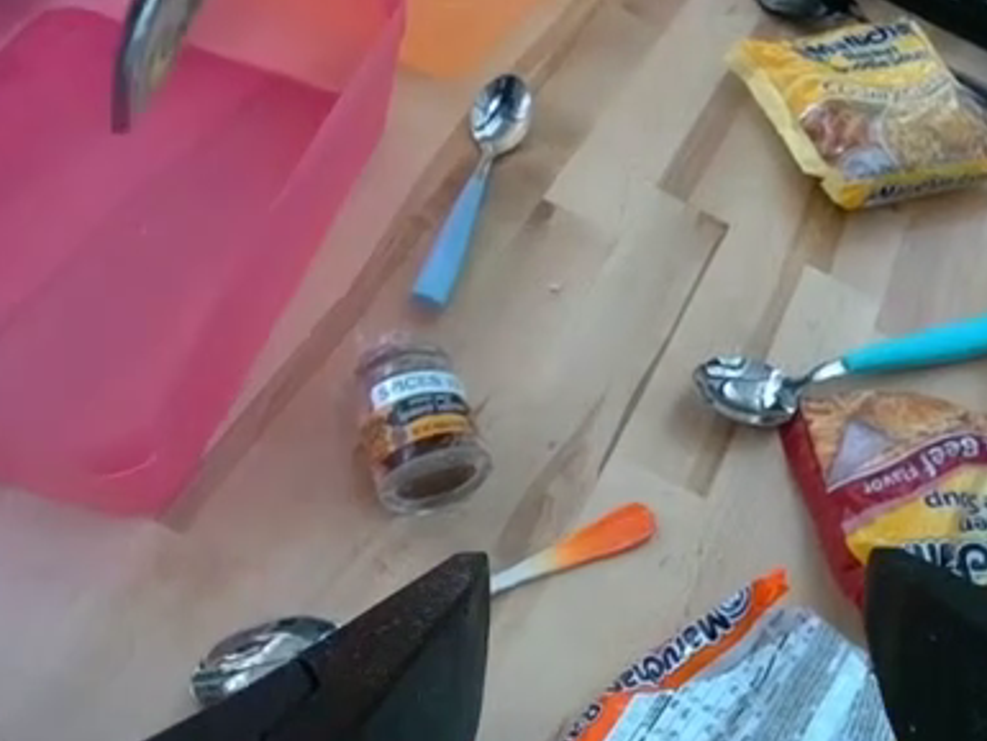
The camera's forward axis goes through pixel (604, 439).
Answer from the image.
Tell me where the spice jar is, measured from the fingertips: x, y, z in meters, camera axes x right, y down, z forward.
Answer:
(-0.074, -0.021, 0.176)
Please provide the camera-relative position of the yellow noodle packet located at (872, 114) as an (x, y, z) triple in meters, using the convention x right, y down, z forward.
Answer:
(0.146, -0.176, 0.449)
